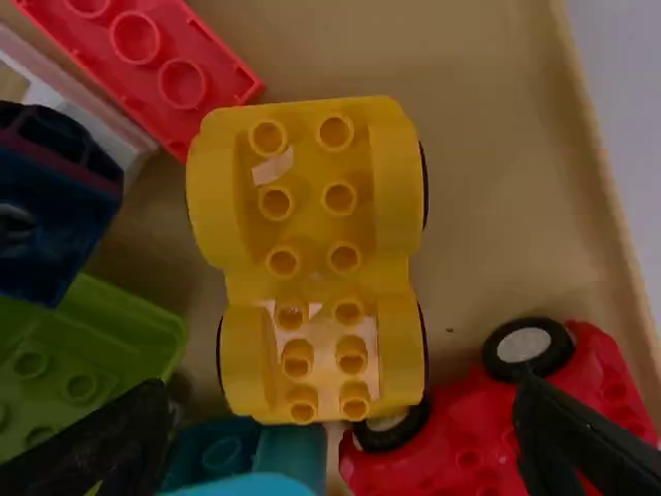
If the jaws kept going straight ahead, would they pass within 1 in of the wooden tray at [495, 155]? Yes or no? no
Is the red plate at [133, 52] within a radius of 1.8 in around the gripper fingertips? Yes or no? no
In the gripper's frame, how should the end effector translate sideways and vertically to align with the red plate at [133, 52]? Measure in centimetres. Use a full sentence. The alignment correction needed for the red plate at [133, 52] in the gripper's own frame is 5.4 cm to the left and 7.4 cm up.
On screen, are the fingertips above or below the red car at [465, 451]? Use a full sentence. In the frame, the fingertips are above the red car at [465, 451].
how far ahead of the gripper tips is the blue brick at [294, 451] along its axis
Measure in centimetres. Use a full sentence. The blue brick at [294, 451] lies ahead of the gripper tips, along the gripper axis, by 1.6 cm.
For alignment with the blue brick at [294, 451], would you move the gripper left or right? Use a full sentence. With the gripper as reference, the blue brick at [294, 451] sits to the left.
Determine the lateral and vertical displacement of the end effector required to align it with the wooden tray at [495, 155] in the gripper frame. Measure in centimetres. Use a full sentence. To line the gripper up with the wooden tray at [495, 155] in its own frame, it should move 4.8 cm to the right and 4.5 cm up.
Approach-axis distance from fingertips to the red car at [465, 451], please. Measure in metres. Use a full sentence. In the pointing direction, the distance still to close between the jaws and the red car at [465, 451] is 0.013 m.
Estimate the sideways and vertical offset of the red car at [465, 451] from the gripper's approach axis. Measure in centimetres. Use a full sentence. The alignment correction needed for the red car at [465, 451] in the gripper's own frame is 3.8 cm to the right and 3.5 cm down.
